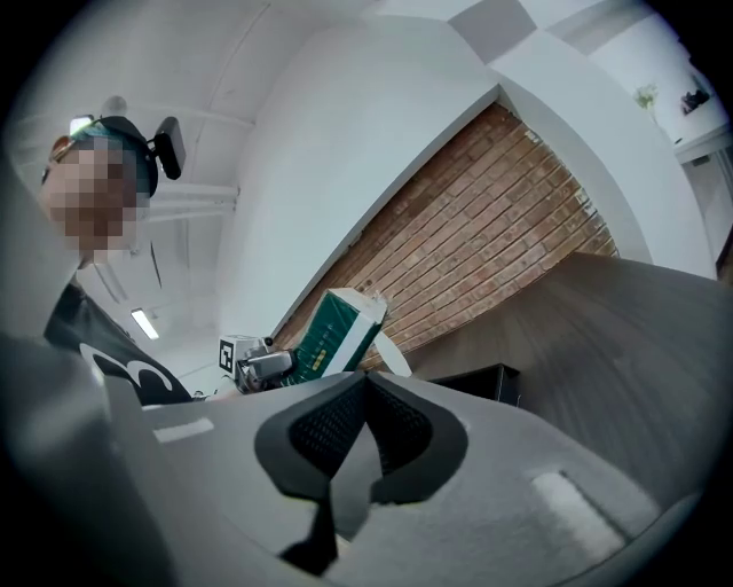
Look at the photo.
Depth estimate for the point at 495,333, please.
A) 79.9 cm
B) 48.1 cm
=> B) 48.1 cm
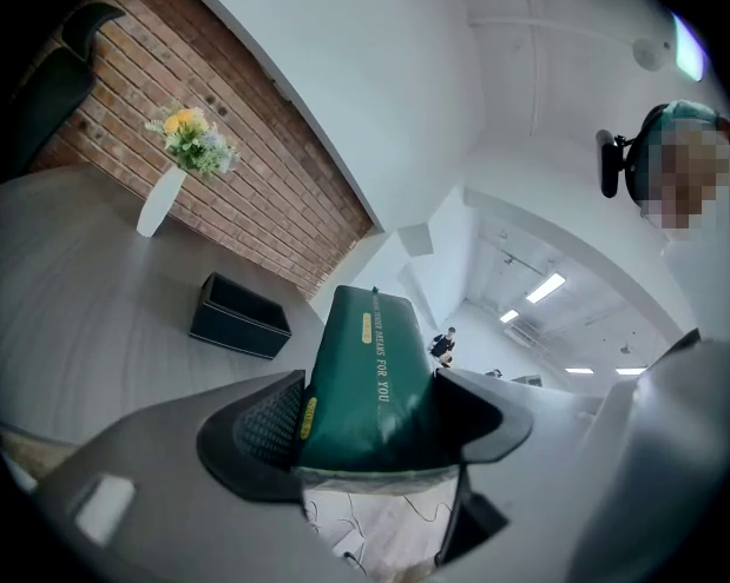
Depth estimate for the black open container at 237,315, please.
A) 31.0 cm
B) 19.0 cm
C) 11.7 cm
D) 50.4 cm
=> A) 31.0 cm
